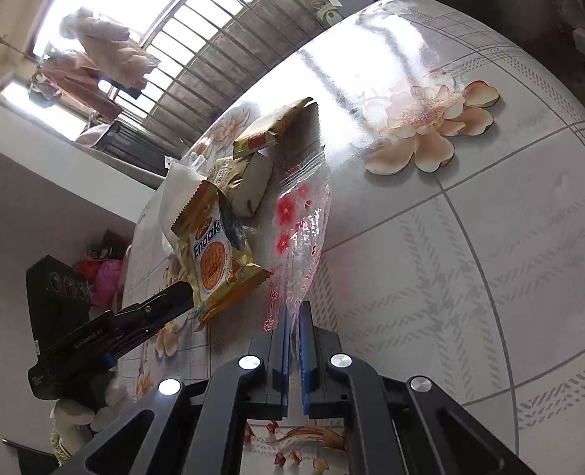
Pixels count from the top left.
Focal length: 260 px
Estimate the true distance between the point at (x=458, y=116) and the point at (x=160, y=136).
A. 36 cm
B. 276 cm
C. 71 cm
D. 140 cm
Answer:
B
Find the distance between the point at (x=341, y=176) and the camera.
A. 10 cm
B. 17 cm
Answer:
B
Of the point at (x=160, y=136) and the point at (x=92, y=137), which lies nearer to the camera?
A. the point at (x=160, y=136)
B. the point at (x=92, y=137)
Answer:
B
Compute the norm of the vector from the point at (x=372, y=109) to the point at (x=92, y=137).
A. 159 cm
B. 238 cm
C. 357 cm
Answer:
B
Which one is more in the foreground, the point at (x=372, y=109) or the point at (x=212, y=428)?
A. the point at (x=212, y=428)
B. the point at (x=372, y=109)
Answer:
A
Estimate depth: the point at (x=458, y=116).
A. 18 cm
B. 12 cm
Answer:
B
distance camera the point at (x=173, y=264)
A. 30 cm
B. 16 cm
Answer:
A
